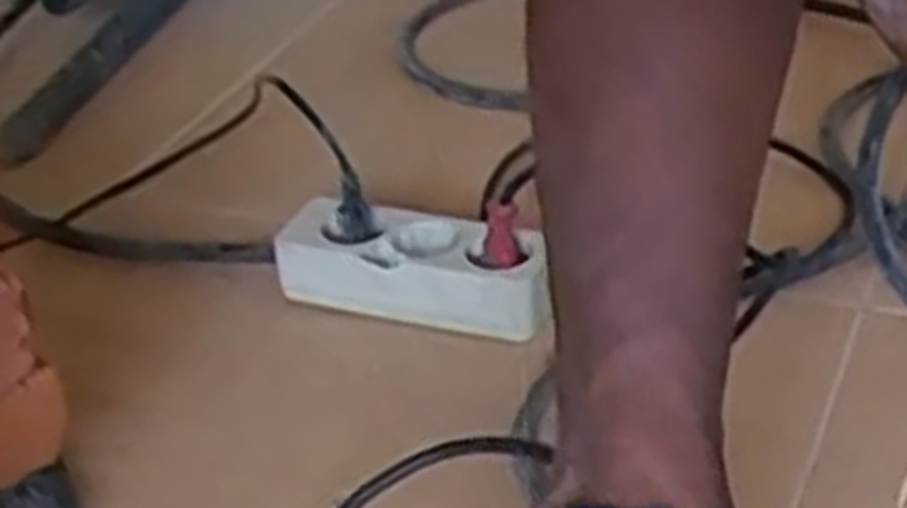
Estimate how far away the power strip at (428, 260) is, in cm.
80.3
